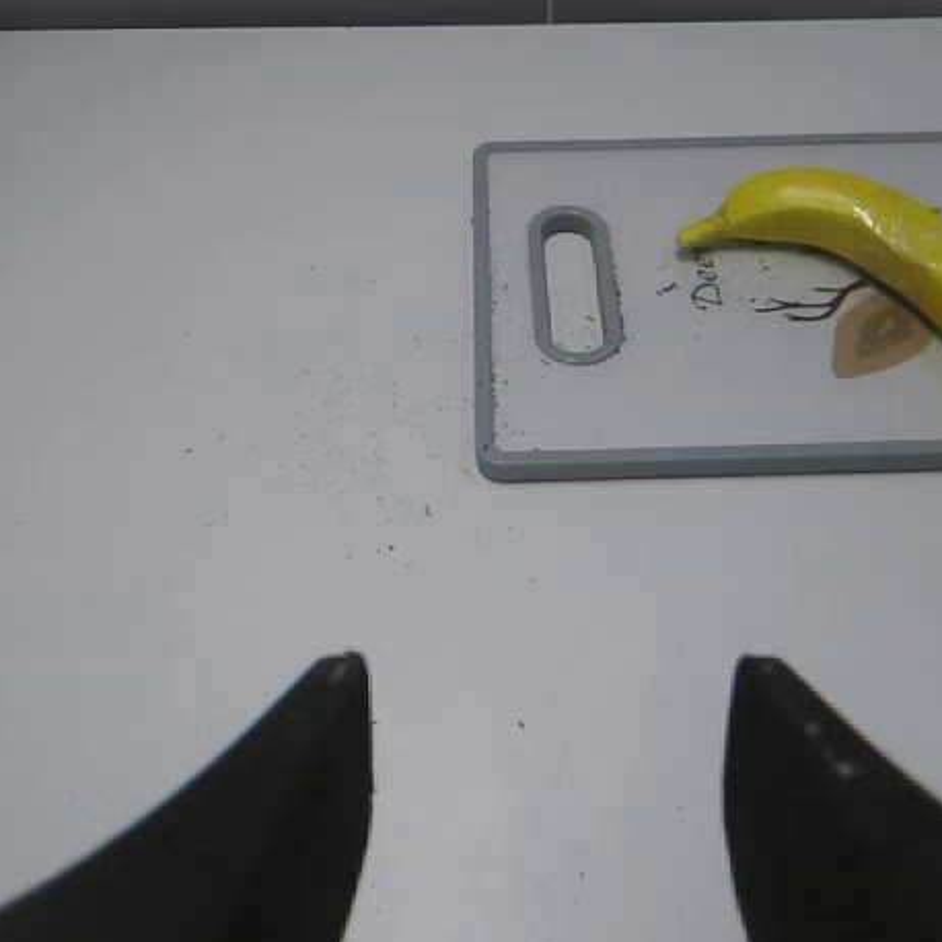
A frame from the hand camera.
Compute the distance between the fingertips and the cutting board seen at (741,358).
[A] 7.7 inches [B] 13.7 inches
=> B
